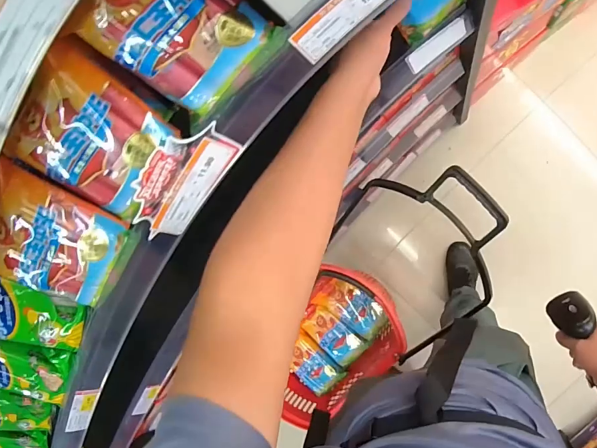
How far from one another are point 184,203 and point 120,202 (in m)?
0.06

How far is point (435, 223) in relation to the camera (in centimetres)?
117.6

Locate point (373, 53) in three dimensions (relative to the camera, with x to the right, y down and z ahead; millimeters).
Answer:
(60, -166, 371)

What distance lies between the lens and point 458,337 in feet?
1.49

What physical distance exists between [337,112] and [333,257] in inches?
36.74

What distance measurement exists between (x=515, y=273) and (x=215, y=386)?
3.921 ft

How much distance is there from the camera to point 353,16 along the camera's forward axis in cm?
30.2

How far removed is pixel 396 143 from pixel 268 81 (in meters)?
0.62

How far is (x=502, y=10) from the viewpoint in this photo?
62.7 cm

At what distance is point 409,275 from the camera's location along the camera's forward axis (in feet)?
4.02

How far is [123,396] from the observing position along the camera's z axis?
0.52 metres

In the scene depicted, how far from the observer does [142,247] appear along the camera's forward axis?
0.36m

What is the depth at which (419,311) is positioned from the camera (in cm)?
119.0

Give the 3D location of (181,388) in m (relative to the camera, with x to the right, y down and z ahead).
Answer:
(-0.092, 0.110, 0.272)

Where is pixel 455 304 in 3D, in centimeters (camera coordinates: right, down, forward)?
(45.3, 23.2, 110.5)

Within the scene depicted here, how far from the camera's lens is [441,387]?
0.37 meters
